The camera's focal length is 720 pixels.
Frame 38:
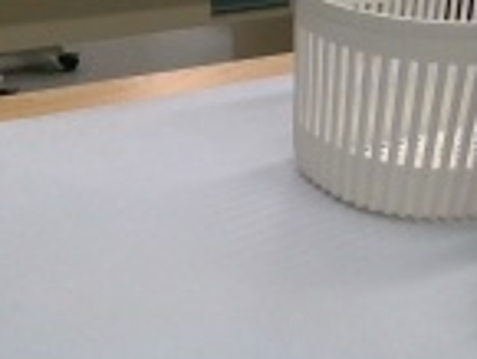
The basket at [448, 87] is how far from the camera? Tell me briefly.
The scene depth at the basket at [448, 87] is 312 mm.

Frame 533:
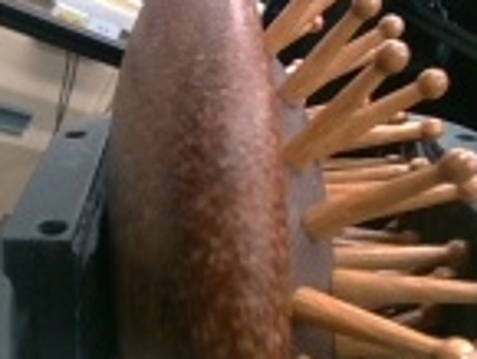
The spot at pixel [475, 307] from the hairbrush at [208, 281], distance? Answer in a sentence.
The hairbrush at [208, 281] lies at a distance from the spot at pixel [475, 307] of about 35 mm.

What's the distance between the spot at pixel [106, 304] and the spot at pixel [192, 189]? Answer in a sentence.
The distance separating the spot at pixel [106, 304] and the spot at pixel [192, 189] is roughly 23 mm.

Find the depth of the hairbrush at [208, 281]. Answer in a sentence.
The distance from the camera to the hairbrush at [208, 281] is 68 mm.

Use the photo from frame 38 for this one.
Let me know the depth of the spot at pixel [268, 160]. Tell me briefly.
The spot at pixel [268, 160] sits 408 mm from the camera.

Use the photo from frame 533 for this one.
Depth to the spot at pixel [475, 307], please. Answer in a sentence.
Seen from the camera, the spot at pixel [475, 307] lies at a depth of 85 mm.

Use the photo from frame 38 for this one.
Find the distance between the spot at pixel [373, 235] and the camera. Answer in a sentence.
The range from the camera to the spot at pixel [373, 235] is 340 mm.

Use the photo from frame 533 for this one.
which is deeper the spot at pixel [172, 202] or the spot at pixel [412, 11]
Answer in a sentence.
For the spot at pixel [172, 202] versus the spot at pixel [412, 11], the deeper object is the spot at pixel [412, 11].

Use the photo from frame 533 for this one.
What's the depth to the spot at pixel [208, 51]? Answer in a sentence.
The spot at pixel [208, 51] is at a depth of 77 mm.

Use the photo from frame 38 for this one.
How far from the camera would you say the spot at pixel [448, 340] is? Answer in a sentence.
Relative to the camera, the spot at pixel [448, 340] sits at a depth of 278 mm.

